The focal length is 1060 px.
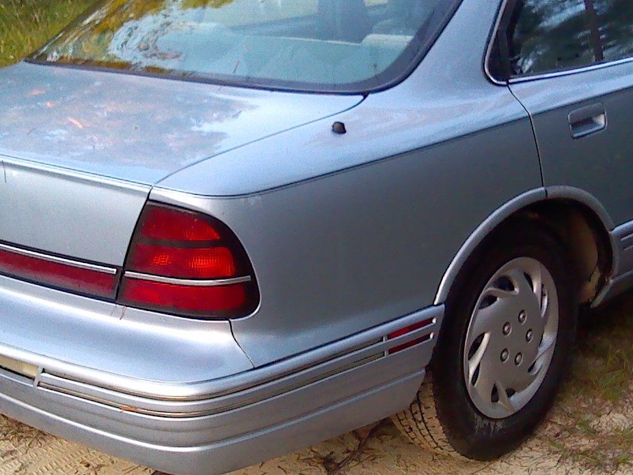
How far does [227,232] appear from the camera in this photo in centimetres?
217

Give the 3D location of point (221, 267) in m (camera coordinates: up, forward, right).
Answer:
(-0.06, 2.19, -0.20)

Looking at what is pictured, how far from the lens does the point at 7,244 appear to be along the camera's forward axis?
2.45 metres

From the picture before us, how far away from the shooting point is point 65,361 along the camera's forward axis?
227 cm

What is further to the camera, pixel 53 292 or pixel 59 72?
pixel 59 72

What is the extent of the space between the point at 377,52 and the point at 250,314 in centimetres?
88

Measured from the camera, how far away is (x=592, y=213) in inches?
122

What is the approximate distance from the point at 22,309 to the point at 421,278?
928 mm

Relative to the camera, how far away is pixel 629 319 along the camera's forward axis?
12.8ft

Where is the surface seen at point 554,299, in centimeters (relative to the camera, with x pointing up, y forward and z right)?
(-18, 309, 69)

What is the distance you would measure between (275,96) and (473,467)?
1214 mm

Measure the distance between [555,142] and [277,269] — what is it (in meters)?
1.02

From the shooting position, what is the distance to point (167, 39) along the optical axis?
3.09 meters

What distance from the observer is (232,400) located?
2.18 meters

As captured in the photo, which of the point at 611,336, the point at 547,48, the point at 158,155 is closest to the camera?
the point at 158,155

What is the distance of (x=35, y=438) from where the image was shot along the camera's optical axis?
3.23m

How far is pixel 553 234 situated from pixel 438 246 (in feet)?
2.03

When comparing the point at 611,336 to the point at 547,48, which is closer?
the point at 547,48

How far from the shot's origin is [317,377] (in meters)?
2.33

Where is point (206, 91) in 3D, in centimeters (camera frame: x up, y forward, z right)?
(37, 272, -28)

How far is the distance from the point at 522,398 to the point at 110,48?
1596 mm

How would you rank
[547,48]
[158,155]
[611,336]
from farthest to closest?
[611,336], [547,48], [158,155]

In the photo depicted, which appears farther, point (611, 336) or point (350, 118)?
point (611, 336)
